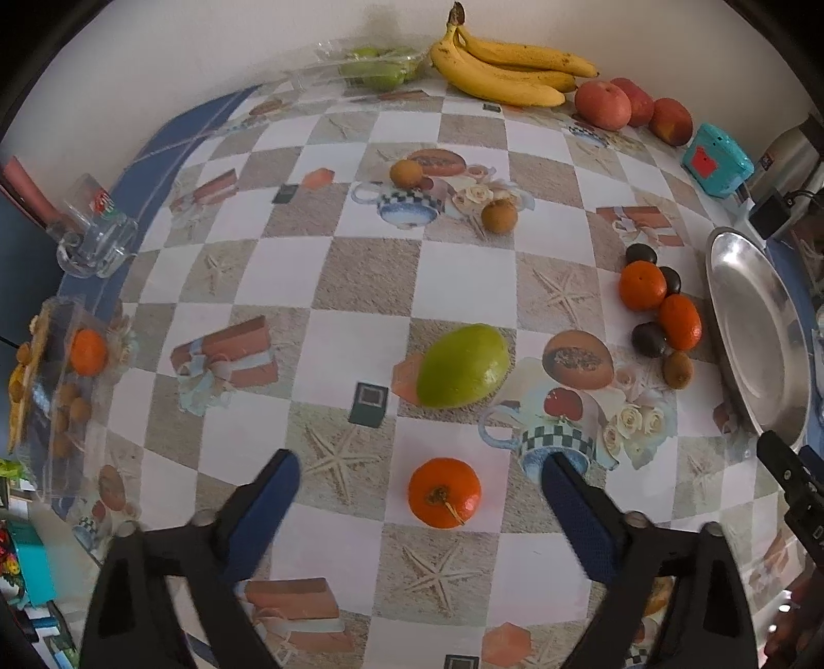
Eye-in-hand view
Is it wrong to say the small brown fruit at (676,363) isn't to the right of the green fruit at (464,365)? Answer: yes
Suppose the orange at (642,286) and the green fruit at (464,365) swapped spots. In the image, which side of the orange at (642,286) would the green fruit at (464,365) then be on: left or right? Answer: right
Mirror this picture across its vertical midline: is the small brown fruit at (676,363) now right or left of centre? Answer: left
